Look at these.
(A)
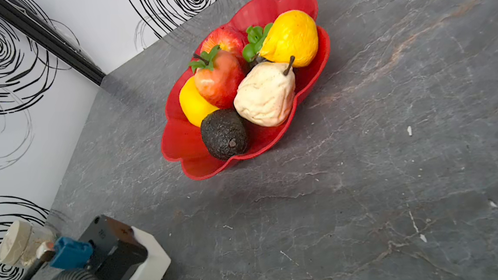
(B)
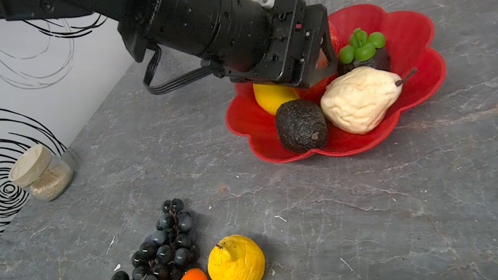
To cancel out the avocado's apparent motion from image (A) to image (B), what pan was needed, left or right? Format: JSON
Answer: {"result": "right"}
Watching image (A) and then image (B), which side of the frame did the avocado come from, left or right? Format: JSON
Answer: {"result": "left"}
